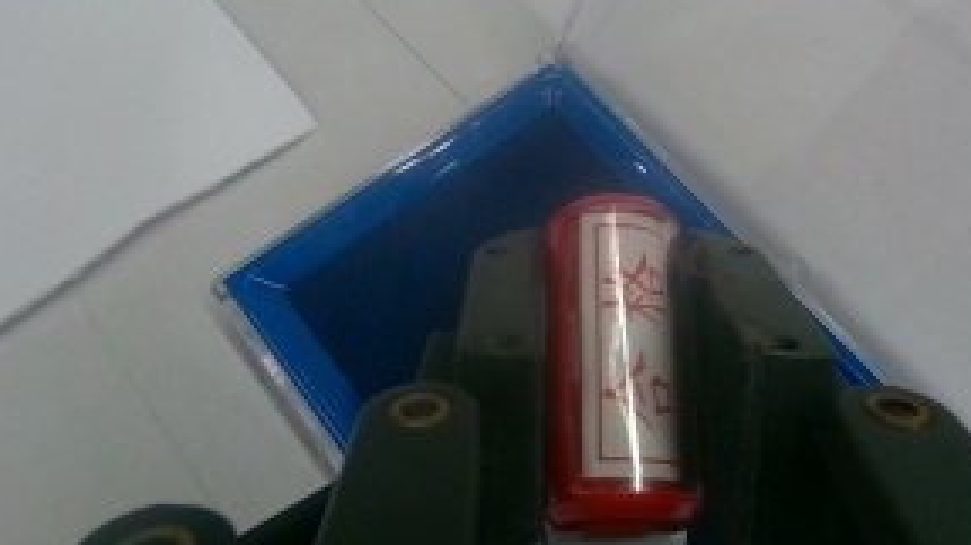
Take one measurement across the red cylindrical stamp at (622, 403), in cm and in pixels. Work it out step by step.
Physical size ≈ 4.2 cm
Endpoints: (619, 194), (624, 536)
Size in the image = √((624 − 619)² + (536 − 194)²) = 342 px
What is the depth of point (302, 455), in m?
0.140
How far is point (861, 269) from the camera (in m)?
0.161
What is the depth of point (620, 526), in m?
0.083
